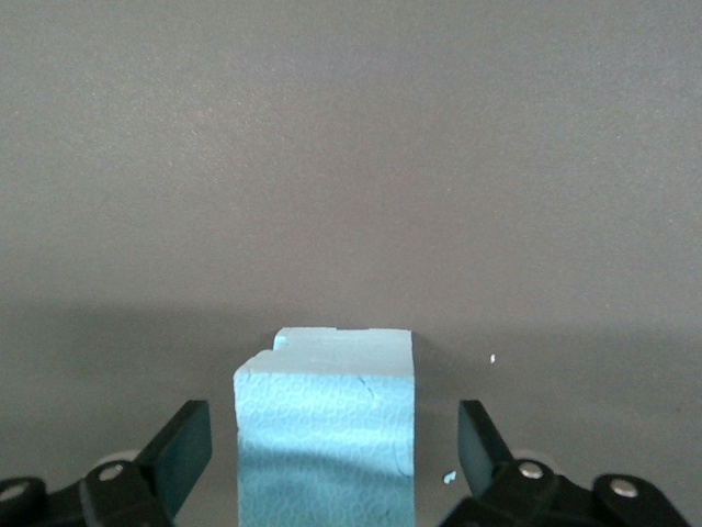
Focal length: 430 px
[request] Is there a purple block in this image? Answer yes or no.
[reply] No
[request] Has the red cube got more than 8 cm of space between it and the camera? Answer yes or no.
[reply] The camera can't see the red cube from here.
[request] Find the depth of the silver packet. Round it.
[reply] This photo doesn't show any silver packet.
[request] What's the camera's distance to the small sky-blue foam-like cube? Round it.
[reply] 13 cm
